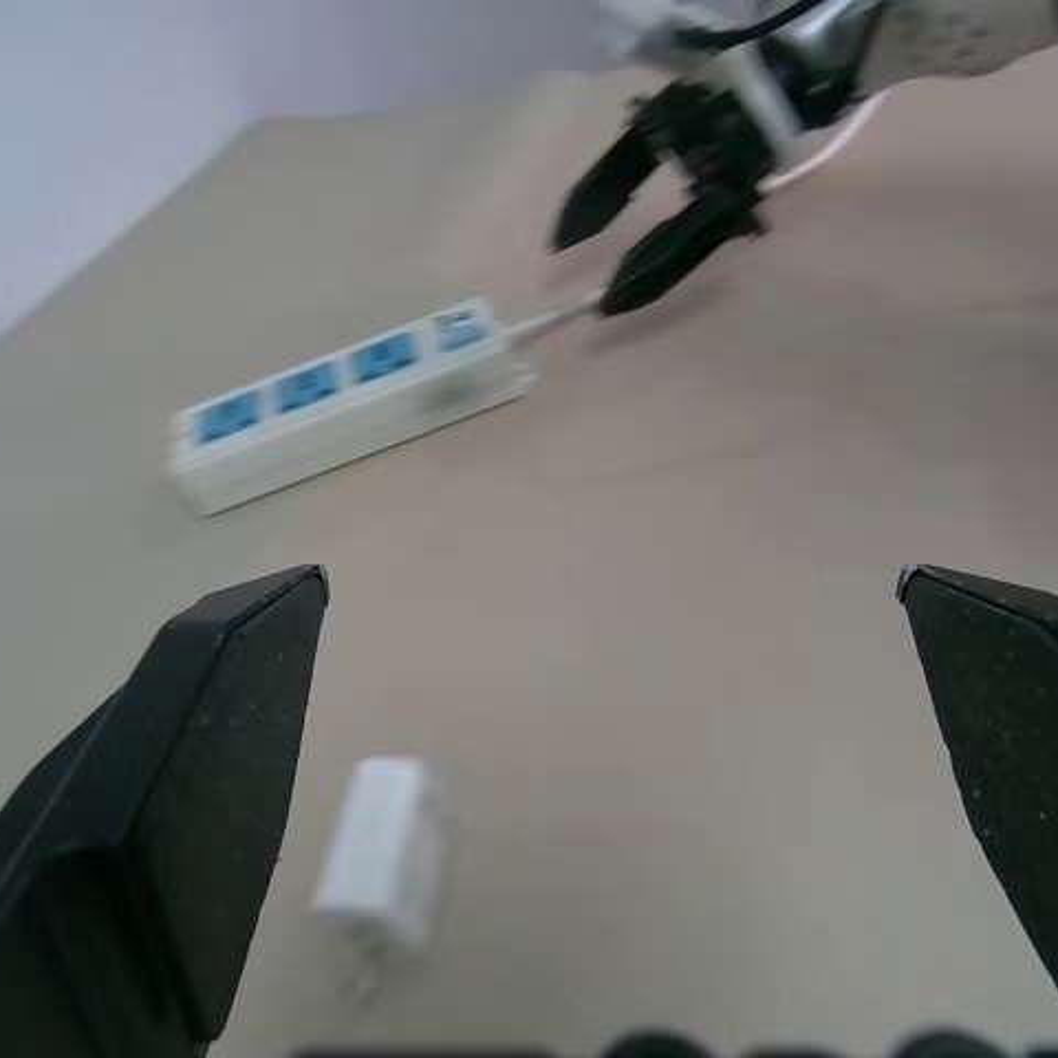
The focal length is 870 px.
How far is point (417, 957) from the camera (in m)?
0.246
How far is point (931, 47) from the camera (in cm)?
35.2
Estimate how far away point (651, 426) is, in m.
0.387
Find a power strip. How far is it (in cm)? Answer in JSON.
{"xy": [444, 369], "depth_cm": 41.0}
